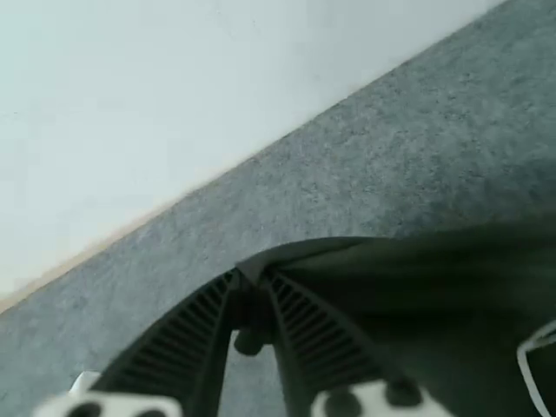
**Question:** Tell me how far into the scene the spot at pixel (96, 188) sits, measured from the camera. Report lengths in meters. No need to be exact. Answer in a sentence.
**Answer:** Measured from the camera, the spot at pixel (96, 188) is 0.47 m away.

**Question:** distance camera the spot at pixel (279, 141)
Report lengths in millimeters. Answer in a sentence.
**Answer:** The spot at pixel (279, 141) appears at a camera distance of 461 mm.

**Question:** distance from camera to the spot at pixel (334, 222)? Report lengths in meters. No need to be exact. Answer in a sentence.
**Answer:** The distance from the camera to the spot at pixel (334, 222) is 0.38 m.

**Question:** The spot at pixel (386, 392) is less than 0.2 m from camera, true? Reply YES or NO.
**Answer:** YES

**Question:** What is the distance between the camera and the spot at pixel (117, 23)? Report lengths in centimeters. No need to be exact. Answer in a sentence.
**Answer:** Measured from the camera, the spot at pixel (117, 23) is 36 cm away.

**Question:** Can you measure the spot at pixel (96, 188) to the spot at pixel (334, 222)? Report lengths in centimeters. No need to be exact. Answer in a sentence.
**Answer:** The vector from the spot at pixel (96, 188) to the spot at pixel (334, 222) has a length of 29 cm.

